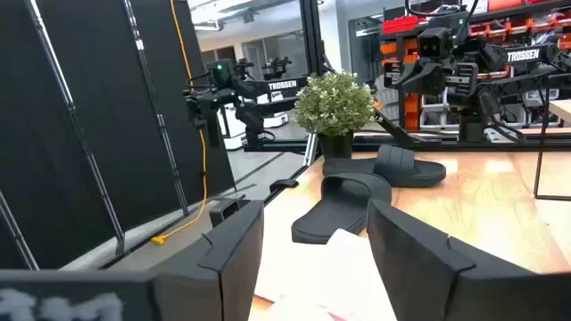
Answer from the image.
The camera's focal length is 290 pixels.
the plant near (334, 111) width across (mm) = 165
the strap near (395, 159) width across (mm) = 65
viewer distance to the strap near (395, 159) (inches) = 21.3
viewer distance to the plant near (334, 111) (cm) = 59.6
